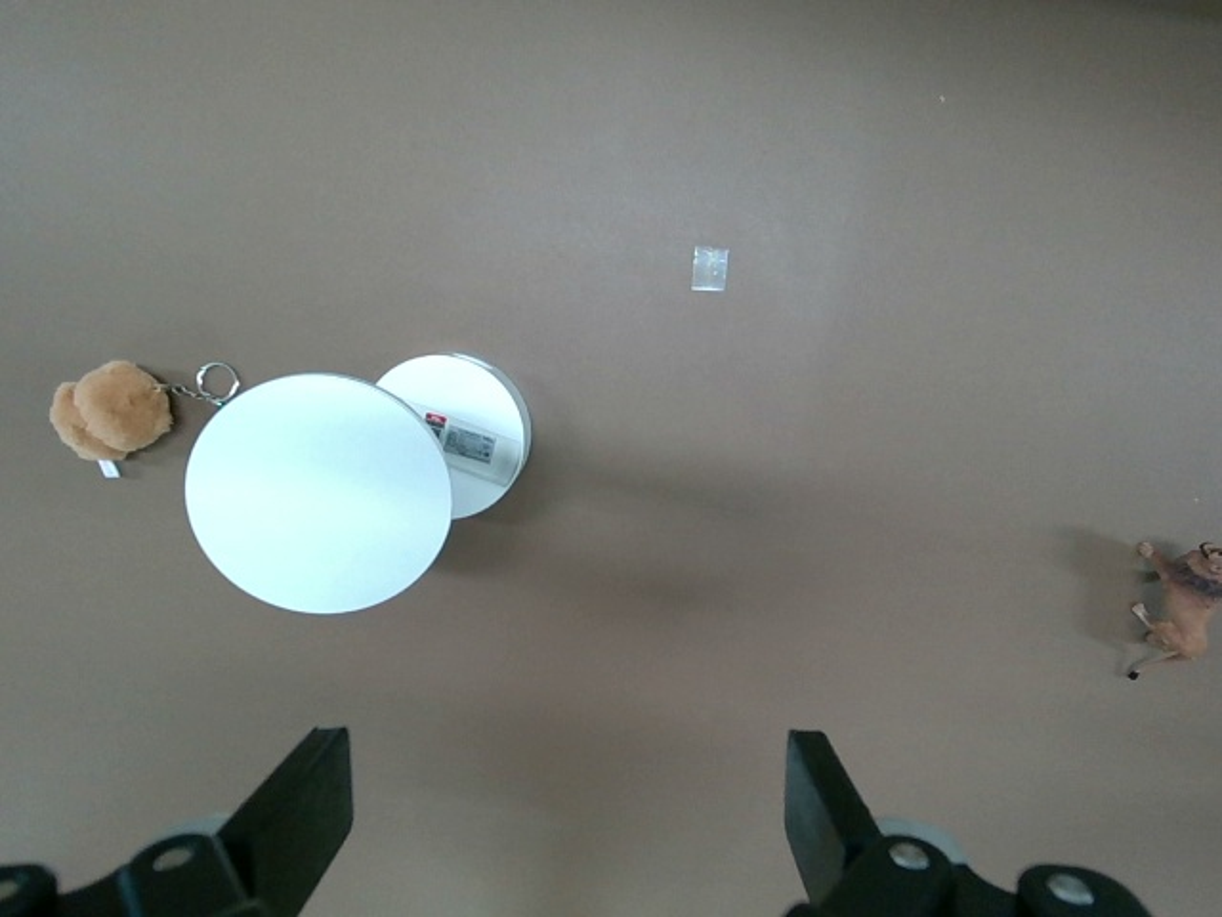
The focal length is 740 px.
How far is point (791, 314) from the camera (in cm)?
53.5
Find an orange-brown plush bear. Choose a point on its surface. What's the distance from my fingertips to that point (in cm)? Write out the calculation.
Where the fingertips would meet: pixel (570, 746), depth: about 16.4 cm
Orange-brown plush bear: pixel (107, 415), depth: about 50.9 cm
Ahead = object depth - fingertip depth = 50.9 - 16.4 = 34.5 cm
Right of the fingertips: about -34.3 cm
Down from the fingertips: about -9.8 cm
Distance = sqrt(ahead^2 + right^2 + down^2) = sqrt(34.5^2 + (-34.3)^2 + (-9.8)^2) = 49.6 cm
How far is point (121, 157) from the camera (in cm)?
51.7
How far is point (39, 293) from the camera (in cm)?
53.5
